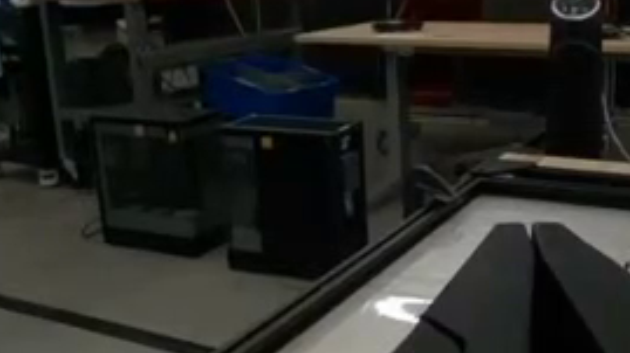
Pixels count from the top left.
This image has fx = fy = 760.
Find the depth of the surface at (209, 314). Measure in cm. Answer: 252.3 cm.
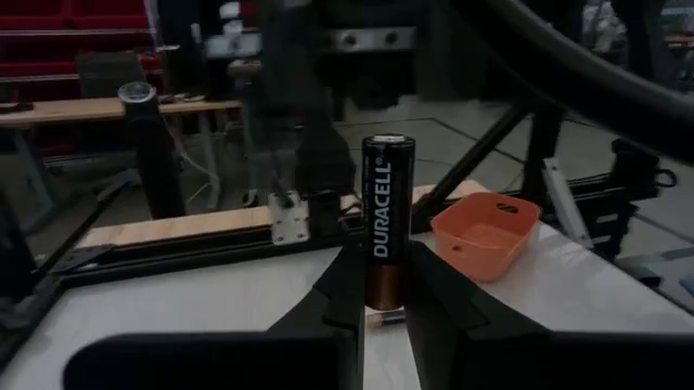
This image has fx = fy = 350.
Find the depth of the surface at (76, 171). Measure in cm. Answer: 316.1 cm.
